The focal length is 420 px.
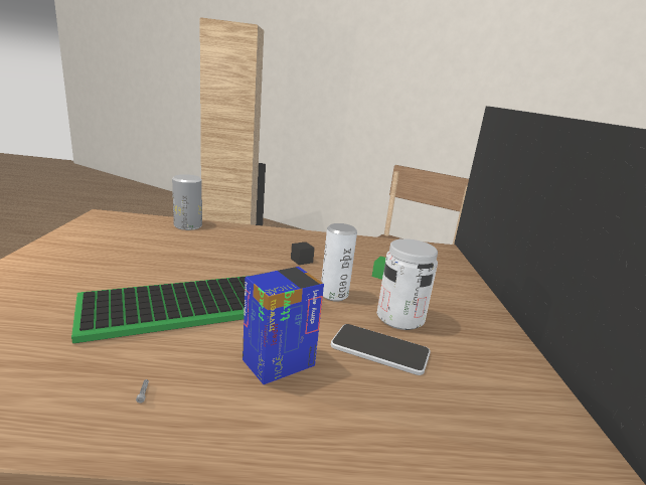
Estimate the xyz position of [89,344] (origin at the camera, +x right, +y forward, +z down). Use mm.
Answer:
(-318, 581, 139)

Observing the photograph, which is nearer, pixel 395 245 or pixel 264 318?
pixel 264 318

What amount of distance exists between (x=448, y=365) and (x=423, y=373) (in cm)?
5.1

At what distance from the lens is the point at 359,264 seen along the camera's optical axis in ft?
3.08

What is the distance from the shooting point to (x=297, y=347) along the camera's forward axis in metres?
0.55

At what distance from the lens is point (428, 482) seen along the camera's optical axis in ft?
1.38

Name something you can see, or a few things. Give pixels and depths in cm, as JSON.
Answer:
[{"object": "jar", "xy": [407, 284], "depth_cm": 66.1}, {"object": "can", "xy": [187, 201], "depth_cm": 100.1}, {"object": "keyboard", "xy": [157, 308], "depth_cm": 65.3}]

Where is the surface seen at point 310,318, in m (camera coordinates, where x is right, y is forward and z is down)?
(-0.016, 0.545, 0.098)

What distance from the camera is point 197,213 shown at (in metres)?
1.03

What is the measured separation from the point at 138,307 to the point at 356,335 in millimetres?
338

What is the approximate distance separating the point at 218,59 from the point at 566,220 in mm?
1711

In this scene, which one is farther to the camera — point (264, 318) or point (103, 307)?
point (103, 307)

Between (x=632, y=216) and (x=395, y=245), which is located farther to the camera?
(x=395, y=245)

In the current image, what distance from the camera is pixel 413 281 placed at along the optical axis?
65.7cm

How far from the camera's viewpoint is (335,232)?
719 millimetres

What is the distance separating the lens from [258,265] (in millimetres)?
880

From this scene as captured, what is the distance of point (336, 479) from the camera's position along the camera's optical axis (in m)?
0.42

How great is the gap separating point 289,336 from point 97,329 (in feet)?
0.91
